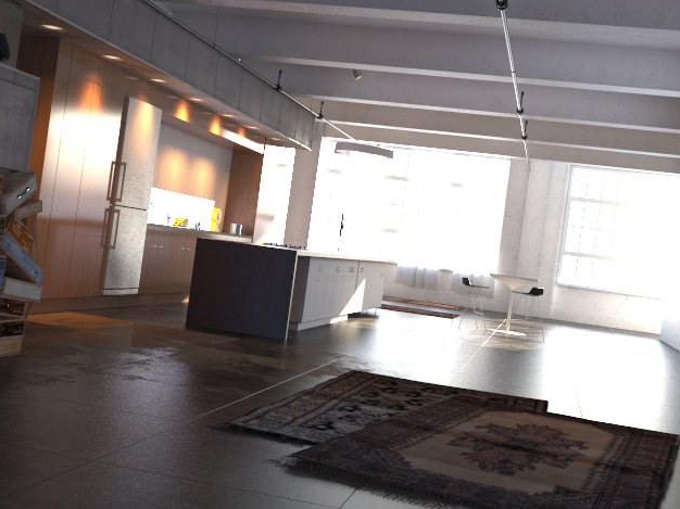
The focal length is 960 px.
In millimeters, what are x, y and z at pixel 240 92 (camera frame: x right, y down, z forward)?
(-1360, -2211, 13081)

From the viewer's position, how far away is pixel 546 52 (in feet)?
39.5

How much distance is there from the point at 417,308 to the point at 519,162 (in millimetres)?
5512

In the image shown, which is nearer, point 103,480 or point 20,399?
point 103,480

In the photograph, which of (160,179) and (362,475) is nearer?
(362,475)

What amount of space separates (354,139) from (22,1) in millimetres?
12709

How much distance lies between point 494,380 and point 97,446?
17.5 ft

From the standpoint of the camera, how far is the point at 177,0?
33.8 feet

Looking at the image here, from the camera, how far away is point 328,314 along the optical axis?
42.0 ft

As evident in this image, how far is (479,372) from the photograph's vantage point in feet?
31.4

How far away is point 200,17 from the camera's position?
42.7 ft

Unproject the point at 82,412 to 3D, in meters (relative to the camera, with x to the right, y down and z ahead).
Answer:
(-1.38, 0.85, 5.13)

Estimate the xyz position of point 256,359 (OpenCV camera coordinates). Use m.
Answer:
(-0.72, 0.91, 8.30)

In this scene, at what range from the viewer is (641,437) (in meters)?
6.67

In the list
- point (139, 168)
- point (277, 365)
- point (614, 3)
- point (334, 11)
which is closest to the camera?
point (277, 365)

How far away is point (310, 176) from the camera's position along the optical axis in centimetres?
2148

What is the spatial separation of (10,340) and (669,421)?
517 centimetres

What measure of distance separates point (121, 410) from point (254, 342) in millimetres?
4318

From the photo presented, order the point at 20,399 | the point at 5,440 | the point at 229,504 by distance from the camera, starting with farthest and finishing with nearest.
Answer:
1. the point at 20,399
2. the point at 5,440
3. the point at 229,504

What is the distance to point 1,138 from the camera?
7.63 meters

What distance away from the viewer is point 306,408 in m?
6.09

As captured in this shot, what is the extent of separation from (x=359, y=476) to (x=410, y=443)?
0.97 meters

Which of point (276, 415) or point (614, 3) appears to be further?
point (614, 3)
